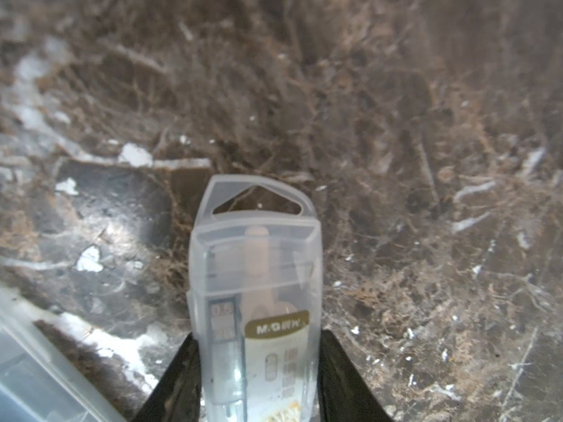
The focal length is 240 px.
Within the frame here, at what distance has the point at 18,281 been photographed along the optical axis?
0.233ft

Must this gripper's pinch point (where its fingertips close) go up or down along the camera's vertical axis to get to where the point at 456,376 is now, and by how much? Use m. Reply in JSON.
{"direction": "down", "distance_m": 0.058}

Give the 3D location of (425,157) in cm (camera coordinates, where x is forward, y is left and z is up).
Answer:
(11.1, -6.2, 2.2)

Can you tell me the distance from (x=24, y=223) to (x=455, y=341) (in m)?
0.229

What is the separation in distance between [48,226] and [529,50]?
7.69 inches

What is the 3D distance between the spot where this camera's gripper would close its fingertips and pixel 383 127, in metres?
0.096

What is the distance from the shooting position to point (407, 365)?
15.7cm

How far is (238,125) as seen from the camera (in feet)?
0.263

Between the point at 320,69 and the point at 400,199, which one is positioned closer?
the point at 320,69

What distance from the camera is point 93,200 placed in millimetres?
72

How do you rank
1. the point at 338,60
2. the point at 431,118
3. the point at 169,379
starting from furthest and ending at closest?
1. the point at 431,118
2. the point at 338,60
3. the point at 169,379

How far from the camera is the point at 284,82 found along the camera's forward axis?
0.081 meters

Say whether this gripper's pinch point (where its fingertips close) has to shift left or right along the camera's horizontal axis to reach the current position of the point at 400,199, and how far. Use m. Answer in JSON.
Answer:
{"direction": "right", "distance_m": 0.063}

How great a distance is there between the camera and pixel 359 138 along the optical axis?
97mm

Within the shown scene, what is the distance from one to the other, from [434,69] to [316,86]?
1.94 inches

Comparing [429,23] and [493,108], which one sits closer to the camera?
[429,23]

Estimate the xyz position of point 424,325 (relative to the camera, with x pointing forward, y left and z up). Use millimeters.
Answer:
(149, -83, -63)

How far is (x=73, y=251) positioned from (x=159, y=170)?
1.58 inches

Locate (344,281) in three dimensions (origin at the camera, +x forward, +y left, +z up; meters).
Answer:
(0.118, -0.030, -0.032)

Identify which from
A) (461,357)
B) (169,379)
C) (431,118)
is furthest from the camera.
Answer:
(461,357)

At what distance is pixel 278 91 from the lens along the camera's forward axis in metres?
0.081

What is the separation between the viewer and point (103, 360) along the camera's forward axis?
0.090 m

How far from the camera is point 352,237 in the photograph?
0.111 meters

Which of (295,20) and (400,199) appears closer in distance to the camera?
(295,20)

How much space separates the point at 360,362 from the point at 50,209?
16.2cm

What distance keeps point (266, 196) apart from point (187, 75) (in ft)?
0.151

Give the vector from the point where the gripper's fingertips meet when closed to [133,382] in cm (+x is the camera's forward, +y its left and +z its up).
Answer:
(0.3, 5.5, -2.0)
